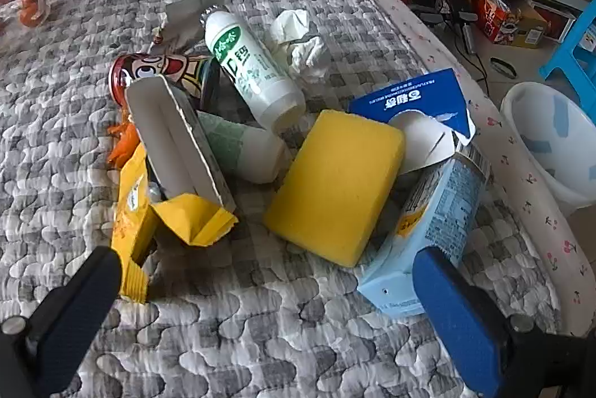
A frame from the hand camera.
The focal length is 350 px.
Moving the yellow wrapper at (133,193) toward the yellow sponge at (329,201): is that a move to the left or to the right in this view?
Right

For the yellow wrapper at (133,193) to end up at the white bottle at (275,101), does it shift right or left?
Right

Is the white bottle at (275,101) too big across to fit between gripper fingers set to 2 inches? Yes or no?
No

